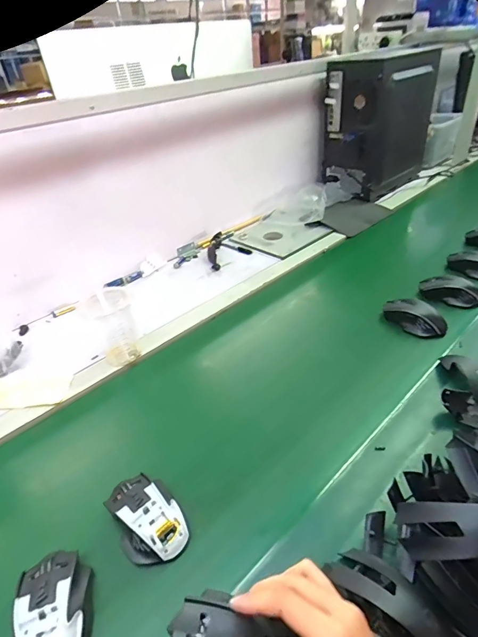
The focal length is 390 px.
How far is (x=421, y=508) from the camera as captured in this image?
0.395 m

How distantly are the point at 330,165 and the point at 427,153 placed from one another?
47.6 cm

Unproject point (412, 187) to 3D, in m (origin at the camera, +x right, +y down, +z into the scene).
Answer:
(0.624, -0.470, 1.392)

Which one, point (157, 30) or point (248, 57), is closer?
point (157, 30)

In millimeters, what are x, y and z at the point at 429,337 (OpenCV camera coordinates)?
(348, 36, 709)

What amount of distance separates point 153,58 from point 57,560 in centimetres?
107.8

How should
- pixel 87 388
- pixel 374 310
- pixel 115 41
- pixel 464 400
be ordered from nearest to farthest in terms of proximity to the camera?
pixel 464 400 < pixel 87 388 < pixel 374 310 < pixel 115 41

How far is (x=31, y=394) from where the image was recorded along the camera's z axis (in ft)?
2.206

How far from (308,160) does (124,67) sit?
2.006ft

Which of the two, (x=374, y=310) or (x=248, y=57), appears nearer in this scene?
(x=374, y=310)

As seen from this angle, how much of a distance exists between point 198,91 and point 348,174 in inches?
20.17

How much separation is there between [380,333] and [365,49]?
4.657 feet

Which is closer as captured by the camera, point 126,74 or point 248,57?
point 126,74

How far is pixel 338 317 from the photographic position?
0.798 metres

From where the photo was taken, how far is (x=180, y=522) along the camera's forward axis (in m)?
0.454

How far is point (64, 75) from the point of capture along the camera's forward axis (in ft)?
2.907

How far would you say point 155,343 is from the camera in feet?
2.681

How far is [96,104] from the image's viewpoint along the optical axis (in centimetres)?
77.5

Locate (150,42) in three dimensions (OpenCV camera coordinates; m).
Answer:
(-0.222, -0.694, 0.972)

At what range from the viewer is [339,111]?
1158 millimetres

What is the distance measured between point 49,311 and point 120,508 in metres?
0.554

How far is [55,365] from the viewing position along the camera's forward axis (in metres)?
0.729

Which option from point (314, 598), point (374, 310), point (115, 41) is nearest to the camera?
point (314, 598)
